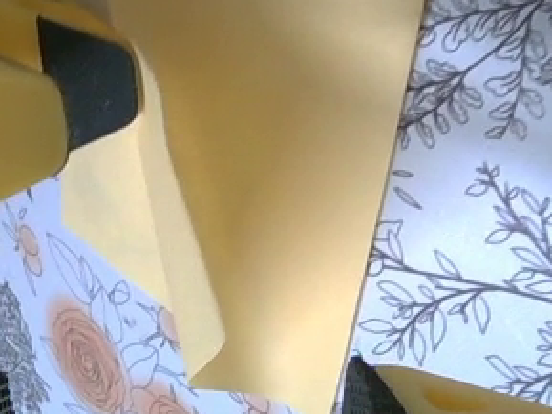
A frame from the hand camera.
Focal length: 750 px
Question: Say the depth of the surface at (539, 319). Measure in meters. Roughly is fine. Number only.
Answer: 0.13

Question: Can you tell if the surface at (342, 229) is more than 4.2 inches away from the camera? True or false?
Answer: True

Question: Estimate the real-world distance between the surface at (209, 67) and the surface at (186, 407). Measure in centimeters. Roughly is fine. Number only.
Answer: 10

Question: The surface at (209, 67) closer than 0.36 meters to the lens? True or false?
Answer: True

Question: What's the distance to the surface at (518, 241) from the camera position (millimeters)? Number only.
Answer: 128

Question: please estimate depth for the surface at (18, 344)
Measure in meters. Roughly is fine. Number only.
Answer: 0.27

